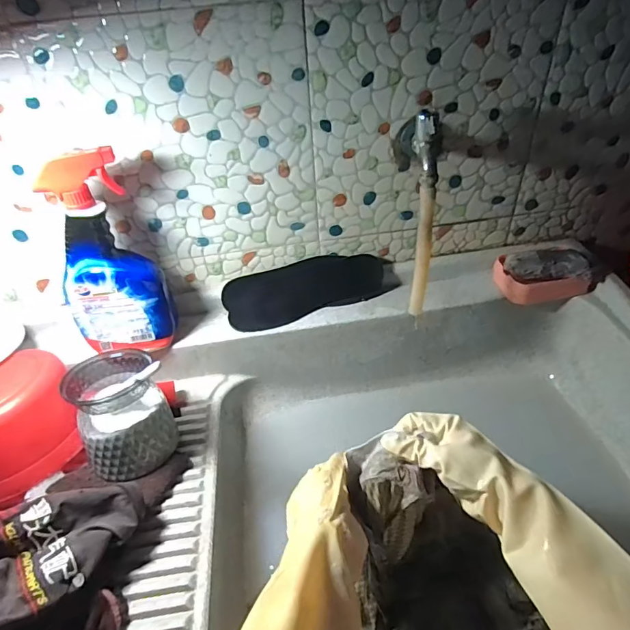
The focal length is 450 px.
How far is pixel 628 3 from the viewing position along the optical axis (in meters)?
0.508

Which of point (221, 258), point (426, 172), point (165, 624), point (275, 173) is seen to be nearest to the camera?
point (165, 624)

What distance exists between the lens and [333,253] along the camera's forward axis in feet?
2.211

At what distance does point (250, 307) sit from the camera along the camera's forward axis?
0.660 meters

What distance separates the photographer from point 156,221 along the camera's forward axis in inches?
23.82

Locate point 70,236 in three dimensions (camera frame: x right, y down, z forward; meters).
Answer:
(-0.289, -0.093, 0.527)

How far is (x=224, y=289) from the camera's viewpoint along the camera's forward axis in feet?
2.212

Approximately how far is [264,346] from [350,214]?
22.8 centimetres

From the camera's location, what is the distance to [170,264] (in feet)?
2.131

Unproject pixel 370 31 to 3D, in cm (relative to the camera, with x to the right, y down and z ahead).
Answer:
(6.1, -31.3, 49.3)

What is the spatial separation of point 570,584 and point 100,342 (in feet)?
1.896

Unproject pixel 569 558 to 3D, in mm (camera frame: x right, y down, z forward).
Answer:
(197, 188, 346)

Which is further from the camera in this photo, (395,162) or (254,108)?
(395,162)

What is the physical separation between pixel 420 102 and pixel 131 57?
0.333 metres

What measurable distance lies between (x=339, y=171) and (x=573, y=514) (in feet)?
1.500

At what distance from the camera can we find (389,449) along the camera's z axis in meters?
0.449

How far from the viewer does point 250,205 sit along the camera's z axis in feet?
1.997

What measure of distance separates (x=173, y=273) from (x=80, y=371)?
196 millimetres

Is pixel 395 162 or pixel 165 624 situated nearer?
pixel 165 624

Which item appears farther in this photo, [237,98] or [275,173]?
[275,173]

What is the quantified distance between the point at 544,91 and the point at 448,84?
5.10 inches

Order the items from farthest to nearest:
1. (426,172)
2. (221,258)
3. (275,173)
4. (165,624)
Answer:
(221,258), (275,173), (426,172), (165,624)

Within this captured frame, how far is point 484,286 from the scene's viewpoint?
0.685 metres
